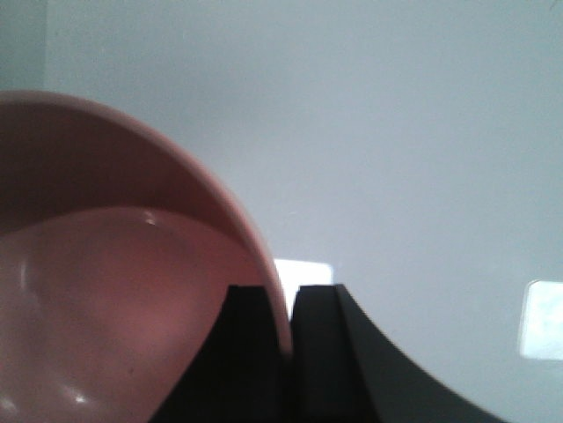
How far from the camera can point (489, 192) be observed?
29.7 centimetres

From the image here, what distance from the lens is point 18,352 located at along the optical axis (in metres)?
0.153

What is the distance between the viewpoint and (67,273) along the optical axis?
0.160 m

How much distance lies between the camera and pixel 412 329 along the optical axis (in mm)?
298

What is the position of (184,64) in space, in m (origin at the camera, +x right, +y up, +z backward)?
(-0.057, 0.082, -0.263)

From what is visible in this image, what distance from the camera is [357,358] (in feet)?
0.260

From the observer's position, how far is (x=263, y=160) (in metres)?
0.274

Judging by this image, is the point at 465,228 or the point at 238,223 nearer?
the point at 238,223

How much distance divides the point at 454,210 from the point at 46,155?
0.249 m

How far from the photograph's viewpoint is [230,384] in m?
0.076

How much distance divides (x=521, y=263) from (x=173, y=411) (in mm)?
300

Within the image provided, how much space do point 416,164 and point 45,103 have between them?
8.99 inches

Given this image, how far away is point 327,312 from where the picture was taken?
0.100 meters

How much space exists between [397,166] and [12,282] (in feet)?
0.732

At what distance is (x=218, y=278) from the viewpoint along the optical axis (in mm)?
164

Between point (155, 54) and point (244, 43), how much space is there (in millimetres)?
54

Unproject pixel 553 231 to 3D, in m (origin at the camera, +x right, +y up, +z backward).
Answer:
(0.192, -0.021, -0.306)

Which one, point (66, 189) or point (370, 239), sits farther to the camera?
point (370, 239)

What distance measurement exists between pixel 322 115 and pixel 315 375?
21.6 cm

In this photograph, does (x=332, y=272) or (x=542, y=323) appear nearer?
(x=332, y=272)

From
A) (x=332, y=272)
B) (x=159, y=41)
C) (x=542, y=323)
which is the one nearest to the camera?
(x=159, y=41)

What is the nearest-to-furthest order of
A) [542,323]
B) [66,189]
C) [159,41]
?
[66,189]
[159,41]
[542,323]

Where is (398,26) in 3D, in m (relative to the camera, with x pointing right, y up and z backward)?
(0.076, 0.112, -0.280)
